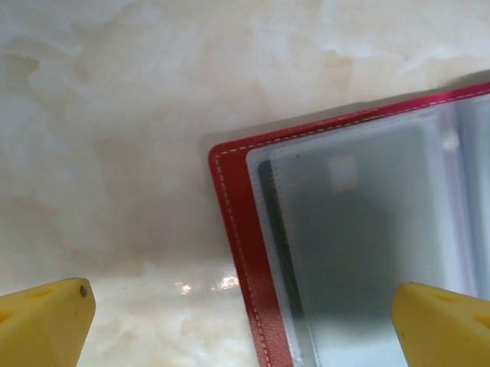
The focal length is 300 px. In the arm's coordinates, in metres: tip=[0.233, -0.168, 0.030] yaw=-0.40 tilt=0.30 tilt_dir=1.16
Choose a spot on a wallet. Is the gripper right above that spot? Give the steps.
Wallet: at (347, 206)
Where the gripper would land: (242, 274)
Offset right in the picture ≈ 0.036 m
Offset up in the picture ≈ 0.026 m
Picture right, in the arm's axes = (cos(yaw), sin(yaw)) = (cos(-0.40), sin(-0.40)) = (0.921, -0.389)
Picture up, in the arm's axes = (-sin(yaw), cos(yaw)) = (0.389, 0.921)
Move = offset right × picture right + offset up × picture up = 0.036 × (0.921, -0.389) + 0.026 × (0.389, 0.921) = (0.043, 0.010) m
New position = tip + move = (0.233, -0.168) + (0.043, 0.010) = (0.276, -0.158) m
Distance to move = √(0.043² + 0.010²) = 0.044 m
Lined up (within 0.02 m)? 0.044 ≥ 0.02, so no
